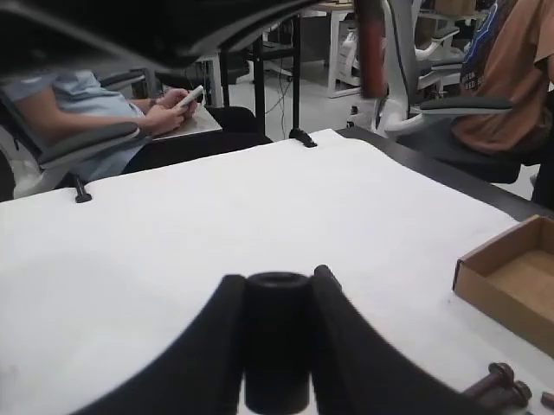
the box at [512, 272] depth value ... 472 mm
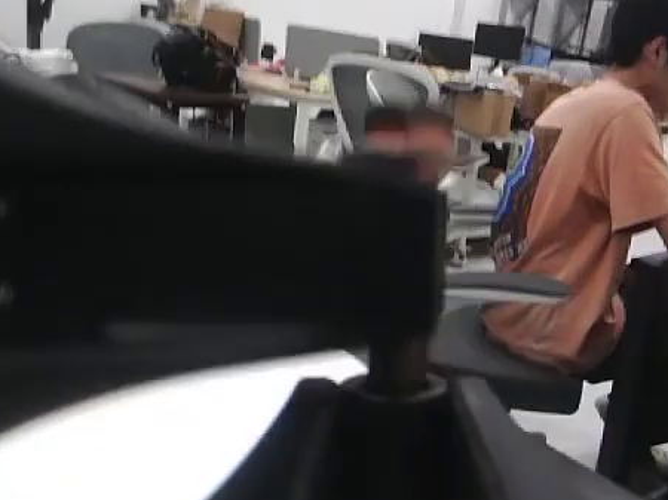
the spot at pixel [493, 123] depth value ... 3383 mm
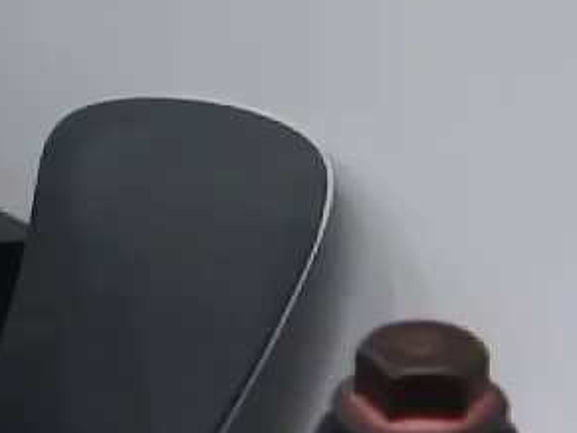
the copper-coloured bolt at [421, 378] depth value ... 99 mm
